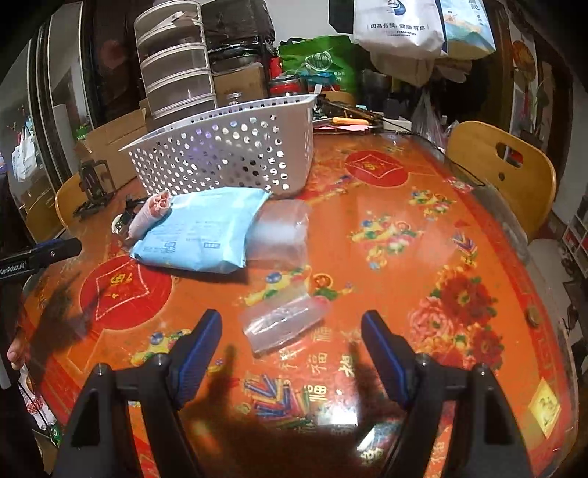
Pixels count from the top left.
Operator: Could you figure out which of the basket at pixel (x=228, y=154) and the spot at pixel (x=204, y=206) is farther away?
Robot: The basket at pixel (x=228, y=154)
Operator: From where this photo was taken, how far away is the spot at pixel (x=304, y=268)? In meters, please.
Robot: 0.196 m
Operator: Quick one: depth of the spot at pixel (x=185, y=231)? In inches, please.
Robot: 7.8 in
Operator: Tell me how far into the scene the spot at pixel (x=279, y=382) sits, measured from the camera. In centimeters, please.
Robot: 12.9 cm
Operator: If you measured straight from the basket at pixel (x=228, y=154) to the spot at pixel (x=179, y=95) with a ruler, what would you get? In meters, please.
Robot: 0.537 m
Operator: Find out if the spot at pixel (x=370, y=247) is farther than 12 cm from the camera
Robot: Yes
